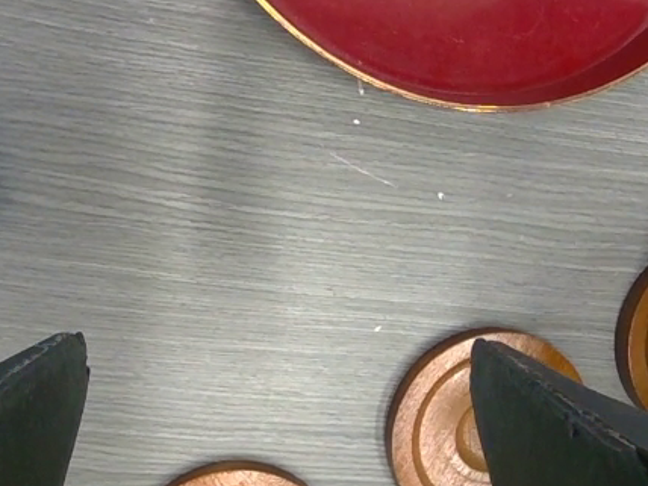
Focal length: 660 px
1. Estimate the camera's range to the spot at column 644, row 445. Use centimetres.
8.4 centimetres.
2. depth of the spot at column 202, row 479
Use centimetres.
30.7 centimetres.
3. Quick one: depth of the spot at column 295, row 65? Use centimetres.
31.0 centimetres.
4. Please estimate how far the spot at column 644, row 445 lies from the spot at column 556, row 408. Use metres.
0.020 metres.
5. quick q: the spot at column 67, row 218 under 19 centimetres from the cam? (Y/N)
N.
